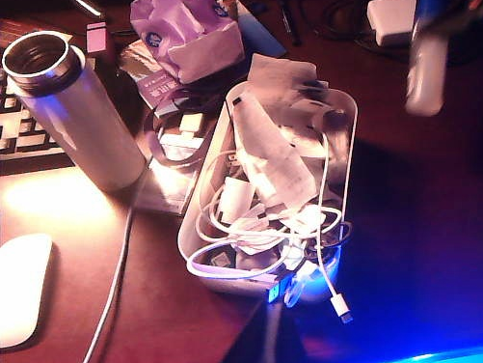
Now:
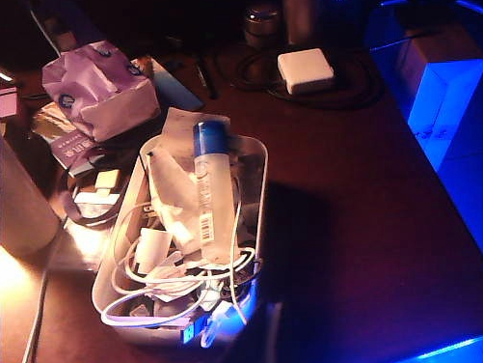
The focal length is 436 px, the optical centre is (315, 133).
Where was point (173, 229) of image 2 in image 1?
[256, 180]
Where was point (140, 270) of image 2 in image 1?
[224, 219]
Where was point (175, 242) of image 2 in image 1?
[259, 194]
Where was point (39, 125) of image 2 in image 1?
[126, 62]
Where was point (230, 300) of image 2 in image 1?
[316, 262]
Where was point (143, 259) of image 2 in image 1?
[227, 208]
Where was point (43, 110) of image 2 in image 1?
[130, 47]
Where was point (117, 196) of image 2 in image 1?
[201, 140]
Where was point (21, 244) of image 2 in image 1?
[108, 179]
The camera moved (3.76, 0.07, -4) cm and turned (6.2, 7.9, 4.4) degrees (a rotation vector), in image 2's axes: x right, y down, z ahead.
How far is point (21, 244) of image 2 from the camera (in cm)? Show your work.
Same point in image 1: (108, 179)
Lens distortion: small
With the camera's turn undone = (108, 179) rotated by (-6.2, -7.9, -4.4) degrees = (30, 253)
Disparity in x = 30 - 21 = 9 px, too small to triangulate
Depth ≈ 49.9 cm
